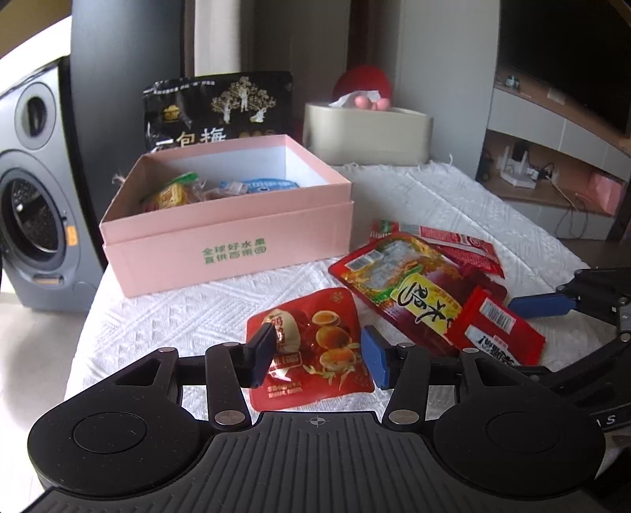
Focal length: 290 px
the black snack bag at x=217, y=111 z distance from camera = 389 mm.
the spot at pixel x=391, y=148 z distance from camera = 479 mm.
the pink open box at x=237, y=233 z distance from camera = 209 mm.
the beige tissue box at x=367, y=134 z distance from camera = 454 mm.
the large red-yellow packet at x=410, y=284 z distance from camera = 210 mm.
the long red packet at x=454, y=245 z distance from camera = 267 mm.
